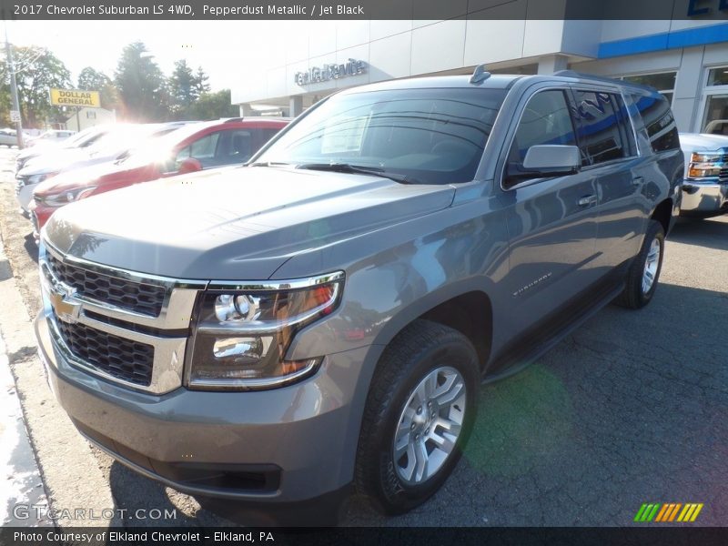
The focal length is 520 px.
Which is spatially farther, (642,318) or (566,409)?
(642,318)

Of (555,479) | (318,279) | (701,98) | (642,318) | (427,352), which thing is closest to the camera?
(318,279)

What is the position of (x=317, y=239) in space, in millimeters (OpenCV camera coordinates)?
(-176, -124, 1938)

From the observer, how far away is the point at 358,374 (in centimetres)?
186

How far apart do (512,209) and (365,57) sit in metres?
21.5

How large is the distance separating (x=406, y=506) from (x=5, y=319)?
14.4ft

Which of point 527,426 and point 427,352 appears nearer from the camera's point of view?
point 427,352

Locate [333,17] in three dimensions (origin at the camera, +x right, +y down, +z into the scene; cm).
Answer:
(-139, -1162, 2355)

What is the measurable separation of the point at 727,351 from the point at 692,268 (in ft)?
9.15

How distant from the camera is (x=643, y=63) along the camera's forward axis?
15.2 m

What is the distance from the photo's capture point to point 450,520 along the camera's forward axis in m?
2.37

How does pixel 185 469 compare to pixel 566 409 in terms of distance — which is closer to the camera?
pixel 185 469

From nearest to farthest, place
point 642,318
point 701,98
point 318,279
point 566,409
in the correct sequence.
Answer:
point 318,279, point 566,409, point 642,318, point 701,98

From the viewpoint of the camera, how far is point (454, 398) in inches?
97.3

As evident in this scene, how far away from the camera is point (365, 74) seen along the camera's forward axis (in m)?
22.4

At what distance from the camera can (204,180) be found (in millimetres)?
2959

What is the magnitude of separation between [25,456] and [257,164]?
85.9 inches

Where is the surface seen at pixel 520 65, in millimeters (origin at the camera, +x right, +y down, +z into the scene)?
(5235, -6944, 17344)

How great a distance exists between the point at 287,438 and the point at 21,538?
150 cm

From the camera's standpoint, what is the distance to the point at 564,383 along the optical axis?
3.55m

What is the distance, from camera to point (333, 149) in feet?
10.9

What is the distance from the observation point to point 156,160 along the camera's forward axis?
6613 mm

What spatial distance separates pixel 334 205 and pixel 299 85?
27.2 meters
